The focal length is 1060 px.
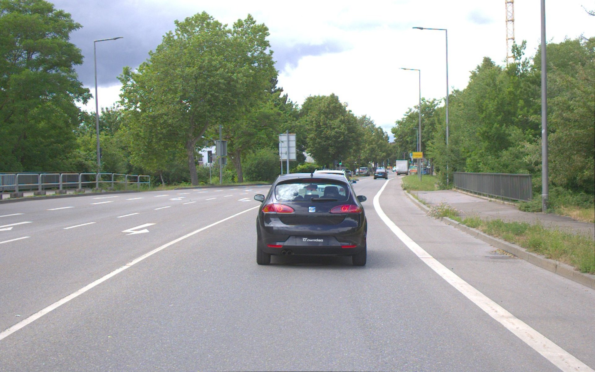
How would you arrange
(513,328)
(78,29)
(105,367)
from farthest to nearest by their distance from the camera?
(78,29), (513,328), (105,367)

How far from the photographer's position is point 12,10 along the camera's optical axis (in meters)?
61.9

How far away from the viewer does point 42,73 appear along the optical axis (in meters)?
56.3

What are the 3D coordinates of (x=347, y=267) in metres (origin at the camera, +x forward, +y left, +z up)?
(16.06, -0.79, -1.27)

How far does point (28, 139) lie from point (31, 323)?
1989 inches

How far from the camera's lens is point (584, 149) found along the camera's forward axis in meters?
32.5

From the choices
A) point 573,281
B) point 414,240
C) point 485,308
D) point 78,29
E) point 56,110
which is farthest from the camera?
point 78,29

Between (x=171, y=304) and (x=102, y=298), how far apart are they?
935mm

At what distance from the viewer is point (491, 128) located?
57.7 meters

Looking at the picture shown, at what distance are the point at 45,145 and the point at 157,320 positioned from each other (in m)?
55.3

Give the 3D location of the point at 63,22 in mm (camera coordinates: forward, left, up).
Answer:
(60480, 13209, 9052)

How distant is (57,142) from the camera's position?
62.6 m

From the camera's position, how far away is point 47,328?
9.77m

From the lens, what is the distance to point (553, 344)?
9.19m

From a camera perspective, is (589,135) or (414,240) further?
(589,135)

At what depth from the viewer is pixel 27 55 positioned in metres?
59.2

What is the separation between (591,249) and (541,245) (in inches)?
86.0

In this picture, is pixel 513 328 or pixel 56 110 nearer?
pixel 513 328

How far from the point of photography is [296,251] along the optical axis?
15651 mm

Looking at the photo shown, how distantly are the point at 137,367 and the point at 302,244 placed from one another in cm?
774

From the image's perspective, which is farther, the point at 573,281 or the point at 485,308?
the point at 573,281

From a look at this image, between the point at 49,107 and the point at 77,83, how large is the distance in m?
2.01

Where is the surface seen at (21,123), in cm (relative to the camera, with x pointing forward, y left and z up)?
(5741, 1482, 315)
